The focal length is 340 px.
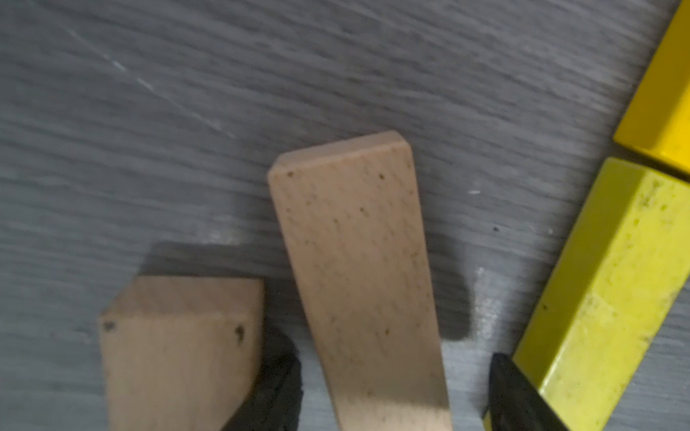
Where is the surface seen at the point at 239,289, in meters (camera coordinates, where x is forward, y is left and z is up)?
(0.085, 0.024, -0.016)

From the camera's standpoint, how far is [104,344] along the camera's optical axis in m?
0.079

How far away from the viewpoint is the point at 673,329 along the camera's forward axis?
0.106m

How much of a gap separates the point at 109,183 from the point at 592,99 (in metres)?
0.115

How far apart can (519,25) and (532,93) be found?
1.5 centimetres

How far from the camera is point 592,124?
81mm

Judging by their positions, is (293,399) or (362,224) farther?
(293,399)

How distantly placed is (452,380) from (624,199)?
0.226 ft

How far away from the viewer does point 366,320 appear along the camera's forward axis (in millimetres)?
80

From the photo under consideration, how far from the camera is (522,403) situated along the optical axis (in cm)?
7.4

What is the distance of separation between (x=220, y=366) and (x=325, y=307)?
2.6 centimetres

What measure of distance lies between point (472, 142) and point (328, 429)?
0.089m

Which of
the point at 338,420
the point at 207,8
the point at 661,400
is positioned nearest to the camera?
the point at 207,8

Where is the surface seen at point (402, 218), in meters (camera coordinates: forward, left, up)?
(0.072, -0.012, 0.000)

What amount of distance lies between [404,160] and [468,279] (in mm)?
45

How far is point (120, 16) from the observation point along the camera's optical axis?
69mm

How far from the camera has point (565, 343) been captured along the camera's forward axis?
3.46 inches

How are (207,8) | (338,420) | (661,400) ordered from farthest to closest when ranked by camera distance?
(661,400)
(338,420)
(207,8)

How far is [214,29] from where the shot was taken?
2.78 inches

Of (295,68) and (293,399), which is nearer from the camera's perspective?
(295,68)

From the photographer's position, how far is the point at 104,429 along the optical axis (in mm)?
104

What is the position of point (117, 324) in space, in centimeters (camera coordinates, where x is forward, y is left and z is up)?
(7.8, 4.5, -2.0)

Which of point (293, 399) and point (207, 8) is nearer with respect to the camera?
point (207, 8)
